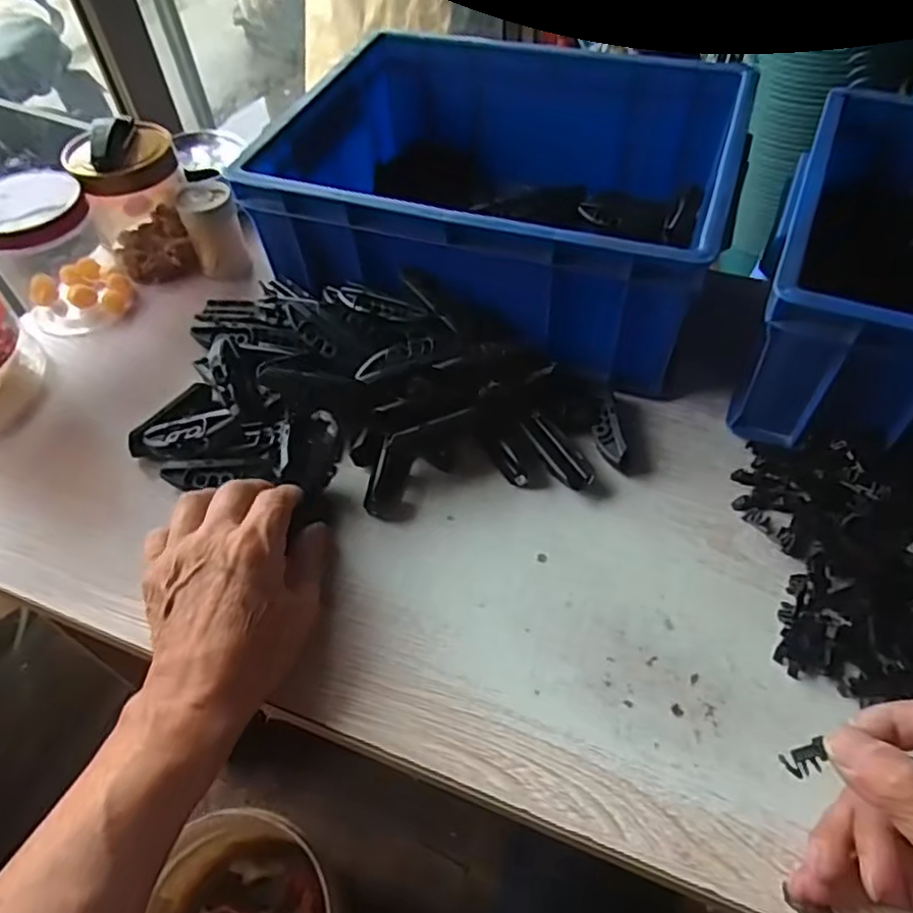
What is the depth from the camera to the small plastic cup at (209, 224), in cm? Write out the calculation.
Edges: (197, 182), (231, 281)
Real size across the line of sight: about 9.3 cm
Size in pixels = sqrt((231 - 197)^2 + (281 - 182)^2) = 105 px
Focal length: about 660 px
Distance from the camera = focal length * real size / size in pixels = 660 * 9.3 / 105 = 58.5 cm
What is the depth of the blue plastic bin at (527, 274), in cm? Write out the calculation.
Edges: (253, 144), (701, 288)
Real size across the line of sight: about 38.6 cm
Size in pixels = sqrt((701 - 253)^2 + (288 - 144)^2) = 471 px
Distance from the camera = focal length * real size / size in pixels = 660 * 38.6 / 471 = 54.1 cm
